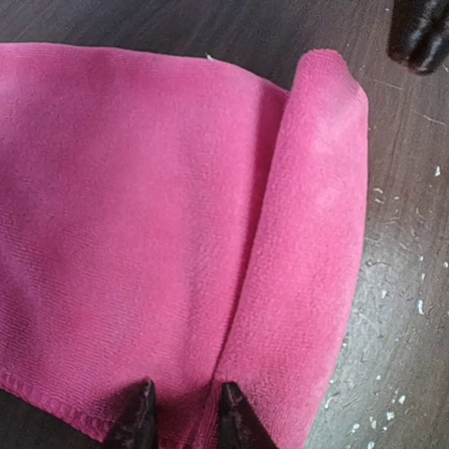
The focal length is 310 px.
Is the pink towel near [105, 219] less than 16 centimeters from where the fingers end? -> Yes
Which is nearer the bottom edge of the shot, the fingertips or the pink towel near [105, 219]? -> The fingertips
